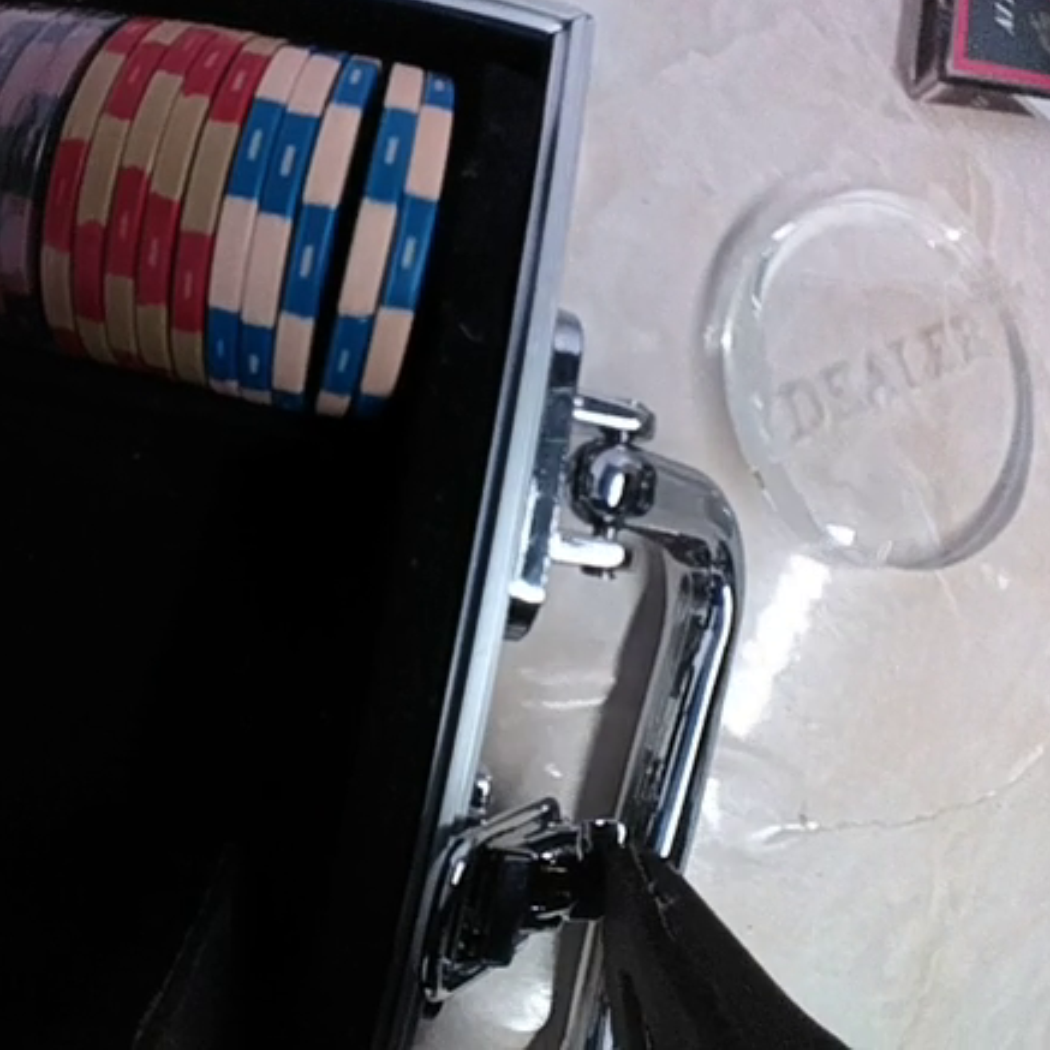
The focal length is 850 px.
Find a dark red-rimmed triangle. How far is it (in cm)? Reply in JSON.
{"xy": [1017, 34], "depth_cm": 12.6}
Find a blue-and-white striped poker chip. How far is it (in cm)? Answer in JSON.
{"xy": [433, 123], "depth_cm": 7.7}
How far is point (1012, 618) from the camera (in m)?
0.125
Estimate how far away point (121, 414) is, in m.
0.112
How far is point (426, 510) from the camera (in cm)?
8.4
